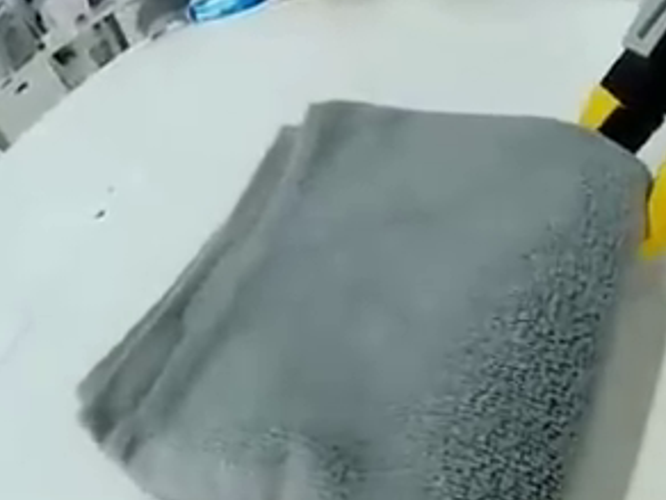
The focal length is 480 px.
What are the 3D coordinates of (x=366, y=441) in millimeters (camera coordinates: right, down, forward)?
(7, 45, 110)

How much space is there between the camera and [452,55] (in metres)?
0.366

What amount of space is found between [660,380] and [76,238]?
1.305 ft

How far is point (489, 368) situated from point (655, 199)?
87 millimetres

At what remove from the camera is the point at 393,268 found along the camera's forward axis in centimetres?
15.1

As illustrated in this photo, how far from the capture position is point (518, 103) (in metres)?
0.287

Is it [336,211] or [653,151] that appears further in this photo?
[653,151]

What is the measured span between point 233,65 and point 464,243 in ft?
1.487

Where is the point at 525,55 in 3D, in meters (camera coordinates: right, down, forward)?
(0.141, -0.157, 0.338)

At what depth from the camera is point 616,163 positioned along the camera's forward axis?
0.147m

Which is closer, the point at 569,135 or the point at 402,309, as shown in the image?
the point at 402,309

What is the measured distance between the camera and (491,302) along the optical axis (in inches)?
4.97

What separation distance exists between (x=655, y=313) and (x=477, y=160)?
0.092m

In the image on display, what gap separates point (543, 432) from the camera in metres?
0.098

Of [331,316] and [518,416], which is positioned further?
[331,316]

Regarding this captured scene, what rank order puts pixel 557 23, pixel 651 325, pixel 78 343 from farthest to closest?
pixel 557 23, pixel 78 343, pixel 651 325

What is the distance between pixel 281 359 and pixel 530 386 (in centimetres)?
7.2

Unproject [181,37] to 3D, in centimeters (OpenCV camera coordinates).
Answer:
(-27.7, -36.9, 76.0)

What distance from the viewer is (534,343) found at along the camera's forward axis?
0.373 feet

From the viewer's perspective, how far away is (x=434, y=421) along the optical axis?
0.351 feet

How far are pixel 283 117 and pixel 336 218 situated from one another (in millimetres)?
209

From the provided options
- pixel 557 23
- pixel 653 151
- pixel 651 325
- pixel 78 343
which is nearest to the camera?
pixel 651 325

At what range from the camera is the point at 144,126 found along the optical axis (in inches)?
18.75
